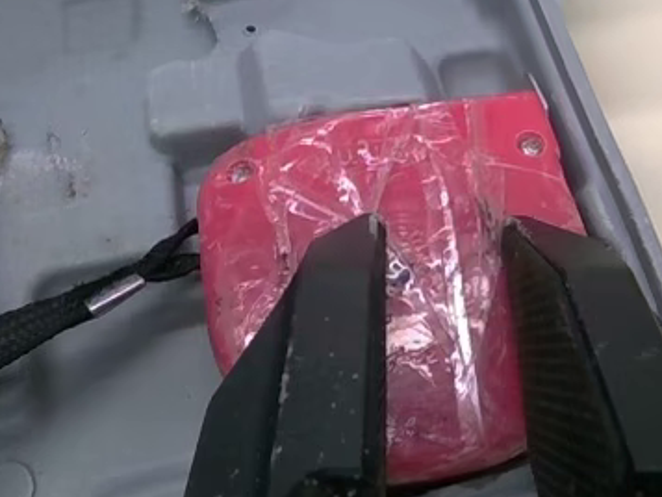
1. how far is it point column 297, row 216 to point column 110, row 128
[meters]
0.042 m
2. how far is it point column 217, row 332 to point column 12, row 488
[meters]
0.035 m
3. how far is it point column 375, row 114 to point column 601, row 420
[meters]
0.064 m
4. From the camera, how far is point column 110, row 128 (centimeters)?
12.8 cm
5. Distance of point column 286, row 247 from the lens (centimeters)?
10.5 cm
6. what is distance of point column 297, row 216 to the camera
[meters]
0.107 m
